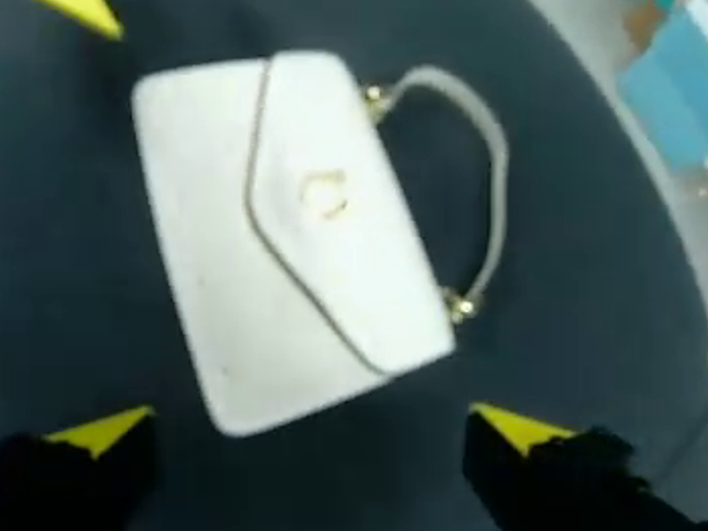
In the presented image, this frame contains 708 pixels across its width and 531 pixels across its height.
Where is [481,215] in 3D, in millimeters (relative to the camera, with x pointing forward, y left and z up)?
(302, -93, 35)

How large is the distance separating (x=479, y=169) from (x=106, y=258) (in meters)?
0.27

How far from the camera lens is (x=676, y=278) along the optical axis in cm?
33.7

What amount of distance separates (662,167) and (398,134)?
1.72m

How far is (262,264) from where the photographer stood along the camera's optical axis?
20.6 cm

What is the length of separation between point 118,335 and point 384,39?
11.79 inches

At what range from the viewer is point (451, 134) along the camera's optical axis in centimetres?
31.2

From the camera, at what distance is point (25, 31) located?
0.26m

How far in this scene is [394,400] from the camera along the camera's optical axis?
0.26 m

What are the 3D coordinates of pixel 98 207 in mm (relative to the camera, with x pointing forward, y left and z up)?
(249, 169, 38)

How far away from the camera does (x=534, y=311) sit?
29.5cm

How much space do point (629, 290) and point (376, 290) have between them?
0.25m

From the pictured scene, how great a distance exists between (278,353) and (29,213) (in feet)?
0.68

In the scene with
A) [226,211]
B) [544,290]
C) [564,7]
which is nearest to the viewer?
[226,211]

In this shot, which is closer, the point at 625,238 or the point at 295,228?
the point at 295,228

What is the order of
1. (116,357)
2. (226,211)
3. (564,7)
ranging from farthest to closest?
(564,7) > (116,357) > (226,211)

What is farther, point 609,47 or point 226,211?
point 609,47

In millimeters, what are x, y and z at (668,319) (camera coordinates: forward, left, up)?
(325, -296, -51)

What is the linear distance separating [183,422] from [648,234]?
412mm

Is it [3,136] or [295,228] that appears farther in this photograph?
[3,136]

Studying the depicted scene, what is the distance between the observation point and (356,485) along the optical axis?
0.25 m

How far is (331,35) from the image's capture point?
312mm

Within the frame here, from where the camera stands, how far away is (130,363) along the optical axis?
235 millimetres
